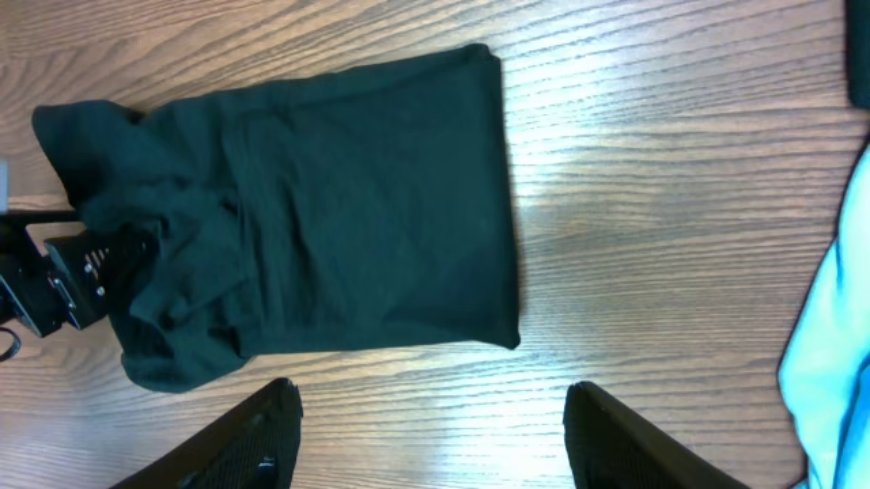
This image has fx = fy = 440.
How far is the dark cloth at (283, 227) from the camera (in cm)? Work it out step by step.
Real size ≈ 21.7 cm
Endpoints: (265, 83), (300, 351)
Size in the image = √((300 − 265)² + (351 − 83)²) = 270 px
Depth = focal length × real size / size in the image = 440 × 21.7 / 270 = 35.4 cm
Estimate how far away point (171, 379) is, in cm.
39.0
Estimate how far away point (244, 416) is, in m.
0.07
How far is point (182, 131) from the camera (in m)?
0.35
